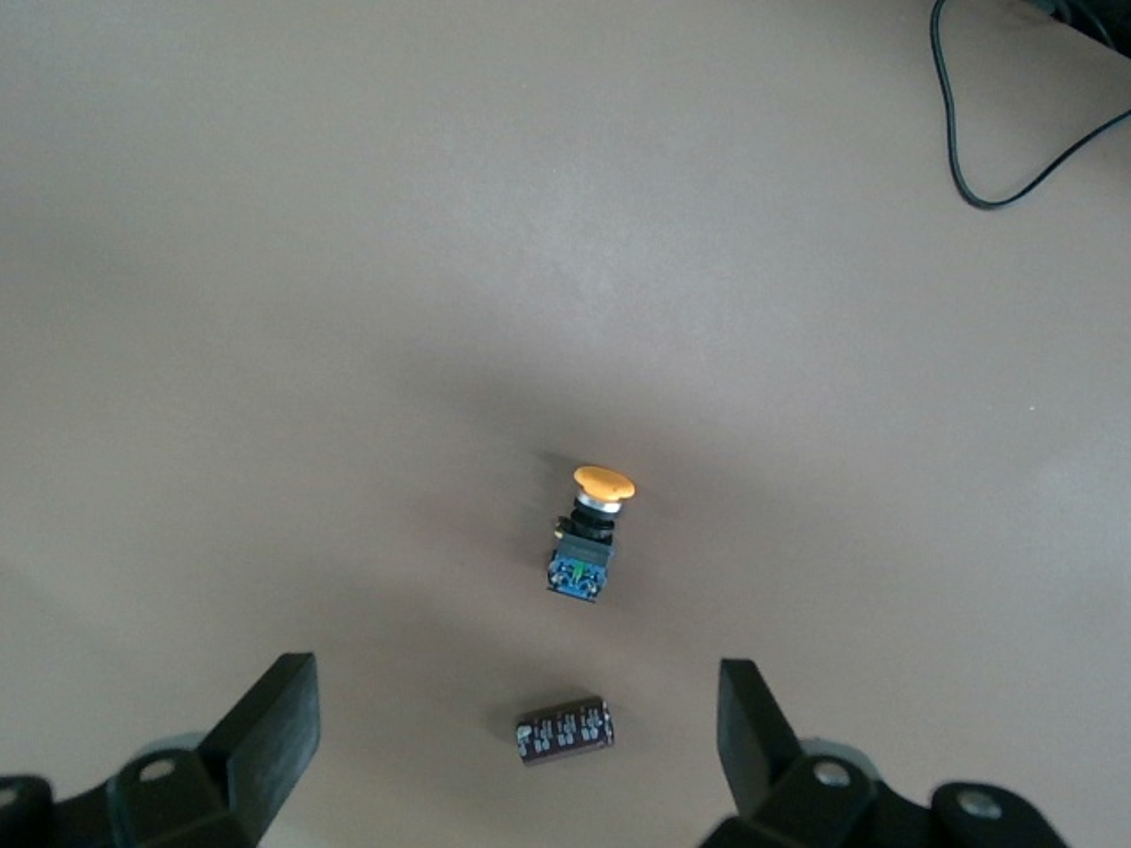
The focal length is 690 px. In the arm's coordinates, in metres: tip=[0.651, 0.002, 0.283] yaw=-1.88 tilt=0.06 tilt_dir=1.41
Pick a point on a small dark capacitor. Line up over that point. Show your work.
Small dark capacitor: pixel (566, 730)
Spot straight below the gripper: (572, 468)
Gap right in the picture ~ -0.005 m
Gap up in the picture ~ -0.175 m
Picture right, in the arm's axes = (cos(yaw), sin(yaw)) = (cos(-1.88), sin(-1.88)) = (-0.304, -0.953)
Picture up, in the arm's axes = (-sin(yaw), cos(yaw)) = (0.953, -0.304)
Move = gap right * picture right + gap up * picture up = -0.005 * (-0.304, -0.953) + (-0.175) * (0.953, -0.304) = (-0.165, 0.058) m
New position = tip + move = (0.651, 0.002) + (-0.165, 0.058) = (0.486, 0.060) m
Length of the move = sqrt((-0.165)**2 + 0.058**2) = 0.175 m
Already lined up (within 0.02 m)? 0.175 >= 0.02, so no
